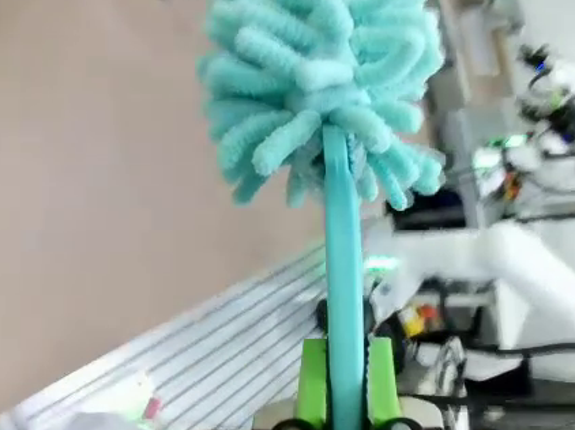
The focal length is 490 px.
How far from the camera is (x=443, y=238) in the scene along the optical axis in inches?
41.73

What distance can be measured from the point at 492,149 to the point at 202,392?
178.7 cm

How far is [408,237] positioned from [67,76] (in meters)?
0.852

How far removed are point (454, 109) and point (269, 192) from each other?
1.564 m

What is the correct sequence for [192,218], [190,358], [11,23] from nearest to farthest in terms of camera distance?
[11,23], [192,218], [190,358]

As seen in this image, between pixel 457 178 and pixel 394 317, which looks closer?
pixel 394 317

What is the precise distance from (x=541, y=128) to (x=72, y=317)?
1.045 metres

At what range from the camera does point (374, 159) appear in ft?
0.505

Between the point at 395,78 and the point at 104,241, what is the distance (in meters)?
0.394

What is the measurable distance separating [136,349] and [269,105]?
0.573 m

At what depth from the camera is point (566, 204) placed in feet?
7.727

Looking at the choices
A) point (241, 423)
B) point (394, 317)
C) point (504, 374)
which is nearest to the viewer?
point (241, 423)

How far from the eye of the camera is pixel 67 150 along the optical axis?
44.3 cm

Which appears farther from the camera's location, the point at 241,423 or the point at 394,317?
the point at 394,317

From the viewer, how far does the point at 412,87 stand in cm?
15.0

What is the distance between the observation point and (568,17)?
281.0cm

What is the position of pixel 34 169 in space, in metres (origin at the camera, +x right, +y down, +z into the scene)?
(-0.232, -0.044, 0.413)

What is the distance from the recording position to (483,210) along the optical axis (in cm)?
209.4

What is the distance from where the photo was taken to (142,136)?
518 millimetres

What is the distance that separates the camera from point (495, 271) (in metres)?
0.937

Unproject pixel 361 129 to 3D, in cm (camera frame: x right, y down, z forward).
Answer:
(2.1, -2.4, 13.9)

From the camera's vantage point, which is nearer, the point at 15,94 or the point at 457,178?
the point at 15,94

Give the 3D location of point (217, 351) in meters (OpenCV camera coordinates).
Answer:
(-0.111, 0.216, 0.757)
